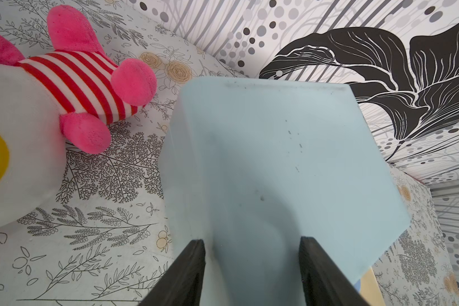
the chest near (268,158) lateral offset from jaws ... Right: 1cm
gripper advance to level with the plush toy near (88,86) ... 11cm
Camera frame vertical offset sign from the tool axis for the plush toy near (88,86) ... Up
Camera frame vertical offset sign from the tool axis for the chest near (268,158) ... Up
the plush toy near (88,86) side-to-side offset from the fingertips ... Left: 14cm
